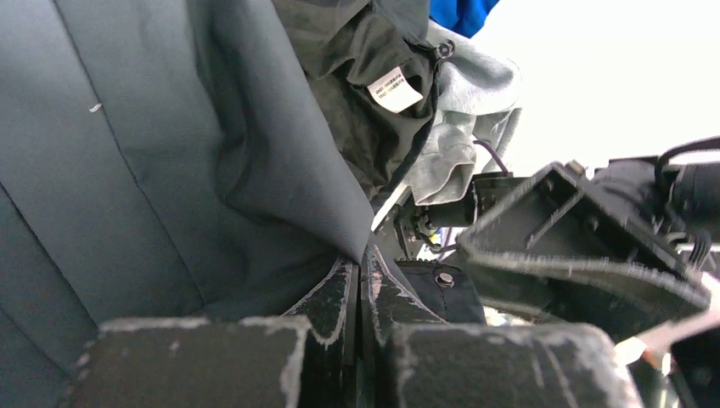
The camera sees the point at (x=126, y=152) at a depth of 6.0 inches.
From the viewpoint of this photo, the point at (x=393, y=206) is 17.8 inches away.
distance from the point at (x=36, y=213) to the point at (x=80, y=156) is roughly 1.0 inches
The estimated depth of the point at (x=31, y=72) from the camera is 5.3 inches.
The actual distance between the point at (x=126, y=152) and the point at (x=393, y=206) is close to 13.0 inches.
